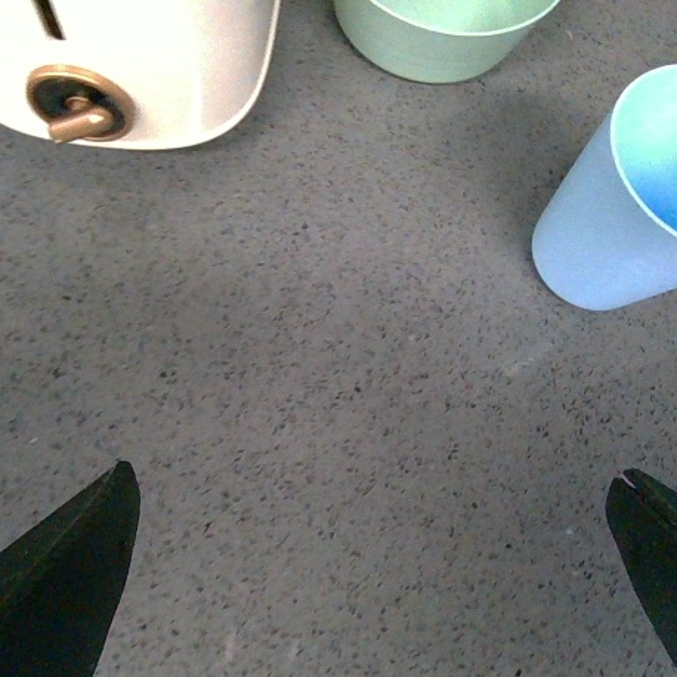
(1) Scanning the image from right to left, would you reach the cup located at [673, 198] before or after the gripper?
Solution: before
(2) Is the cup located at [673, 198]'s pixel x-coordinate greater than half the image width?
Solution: yes
